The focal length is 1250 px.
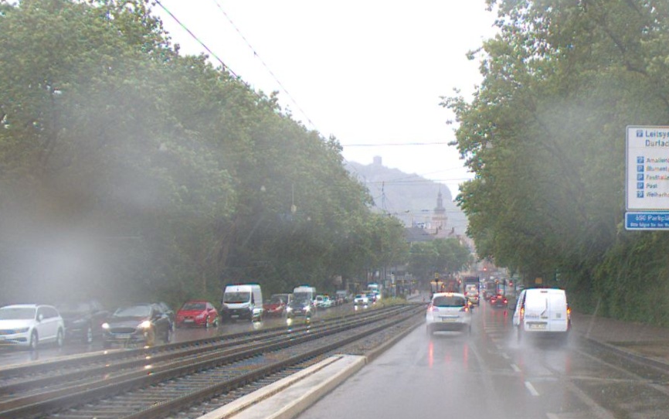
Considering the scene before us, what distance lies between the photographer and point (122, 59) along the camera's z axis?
2397 inches

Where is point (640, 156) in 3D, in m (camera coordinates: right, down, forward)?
(9.37, -1.59, 37.78)

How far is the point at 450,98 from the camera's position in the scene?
6821 cm

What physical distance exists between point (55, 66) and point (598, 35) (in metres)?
26.7

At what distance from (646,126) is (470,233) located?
20.7 ft

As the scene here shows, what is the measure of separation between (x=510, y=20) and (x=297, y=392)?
2575 centimetres

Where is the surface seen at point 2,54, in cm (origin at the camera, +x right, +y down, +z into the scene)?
(-1421, -632, 5692)

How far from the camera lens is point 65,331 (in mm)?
45934

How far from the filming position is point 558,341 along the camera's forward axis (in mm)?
38091

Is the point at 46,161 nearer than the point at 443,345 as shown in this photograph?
No

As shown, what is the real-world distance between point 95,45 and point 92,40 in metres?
0.68

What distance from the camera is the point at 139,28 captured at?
233 feet

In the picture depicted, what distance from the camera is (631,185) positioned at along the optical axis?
37.8 meters

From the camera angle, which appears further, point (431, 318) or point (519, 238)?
point (431, 318)

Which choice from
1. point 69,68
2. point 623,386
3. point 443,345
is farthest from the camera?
point 69,68

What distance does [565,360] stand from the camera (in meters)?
38.5

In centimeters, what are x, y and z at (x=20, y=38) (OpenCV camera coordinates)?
(-1367, -711, 5790)

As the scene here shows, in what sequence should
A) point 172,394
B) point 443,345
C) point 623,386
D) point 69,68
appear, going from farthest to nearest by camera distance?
point 69,68 → point 443,345 → point 623,386 → point 172,394

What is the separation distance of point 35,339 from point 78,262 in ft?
104

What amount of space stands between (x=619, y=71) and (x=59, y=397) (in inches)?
1255

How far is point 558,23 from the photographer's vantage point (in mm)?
40485

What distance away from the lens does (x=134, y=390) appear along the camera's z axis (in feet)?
63.3

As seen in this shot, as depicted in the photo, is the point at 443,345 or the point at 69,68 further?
the point at 69,68
